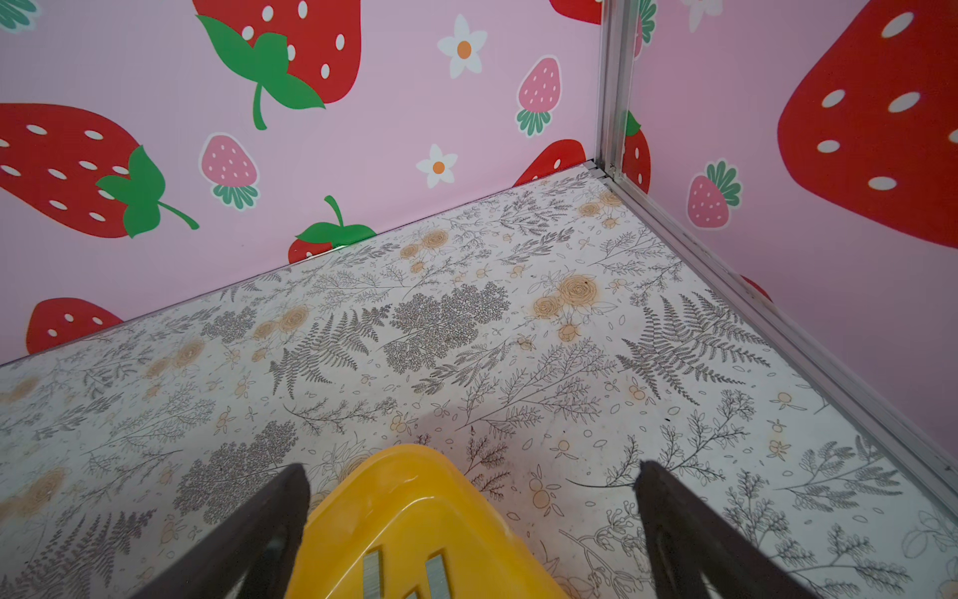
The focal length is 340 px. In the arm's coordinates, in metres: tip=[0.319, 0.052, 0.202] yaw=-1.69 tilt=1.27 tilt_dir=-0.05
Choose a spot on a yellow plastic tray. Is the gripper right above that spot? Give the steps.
Yellow plastic tray: at (407, 508)
Going straight down, the gripper lands at: (522, 563)
Error right in the picture ≈ -0.093 m
Error up in the picture ≈ 0.044 m
Picture right, in the arm's axes = (cos(yaw), sin(yaw)) = (cos(-1.69), sin(-1.69)) = (-0.119, -0.993)
Picture up, in the arm's axes = (-sin(yaw), cos(yaw)) = (0.993, -0.119)
Move = error right × picture right + error up × picture up = -0.093 × (-0.119, -0.993) + 0.044 × (0.993, -0.119) = (0.055, 0.087) m
New position = tip + move = (0.319, 0.052) + (0.055, 0.087) = (0.374, 0.139) m
Distance to move = √(0.055² + 0.087²) = 0.103 m
Lined up (within 0.02 m)? 0.103 ≥ 0.02, so no
